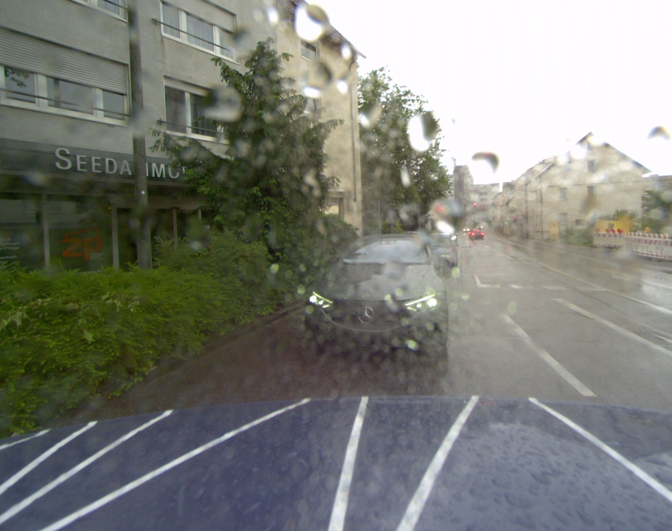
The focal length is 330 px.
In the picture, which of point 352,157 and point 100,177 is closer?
point 100,177

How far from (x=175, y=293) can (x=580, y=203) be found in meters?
41.5

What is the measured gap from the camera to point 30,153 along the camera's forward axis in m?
7.20

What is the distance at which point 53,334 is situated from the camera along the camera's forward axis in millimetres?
3275

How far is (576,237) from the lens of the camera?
2838cm

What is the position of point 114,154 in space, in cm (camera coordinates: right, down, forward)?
(-530, -272, 823)

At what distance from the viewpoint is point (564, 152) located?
133 feet

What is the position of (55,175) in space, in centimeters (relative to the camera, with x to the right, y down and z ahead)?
(-585, -192, 733)

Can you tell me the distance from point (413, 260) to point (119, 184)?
24.0 feet

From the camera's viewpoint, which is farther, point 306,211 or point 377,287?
point 306,211

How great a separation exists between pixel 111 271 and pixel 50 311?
28.1 ft

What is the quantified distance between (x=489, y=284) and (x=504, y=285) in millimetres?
431

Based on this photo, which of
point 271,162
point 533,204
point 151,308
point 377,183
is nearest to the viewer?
point 151,308

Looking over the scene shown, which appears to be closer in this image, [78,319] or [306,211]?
[78,319]

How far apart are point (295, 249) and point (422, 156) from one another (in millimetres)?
22717

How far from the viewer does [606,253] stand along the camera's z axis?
1814 centimetres

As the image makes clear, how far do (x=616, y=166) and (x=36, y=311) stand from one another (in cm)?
4458

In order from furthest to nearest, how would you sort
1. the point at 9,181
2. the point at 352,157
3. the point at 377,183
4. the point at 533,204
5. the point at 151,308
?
the point at 533,204 → the point at 377,183 → the point at 352,157 → the point at 9,181 → the point at 151,308

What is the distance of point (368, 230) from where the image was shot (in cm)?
2214

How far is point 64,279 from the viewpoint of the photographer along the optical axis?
10052 millimetres

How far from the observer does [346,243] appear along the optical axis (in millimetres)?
10904

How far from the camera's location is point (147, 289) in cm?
445

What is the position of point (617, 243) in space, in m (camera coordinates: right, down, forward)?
(18.77, -1.42, 19.92)
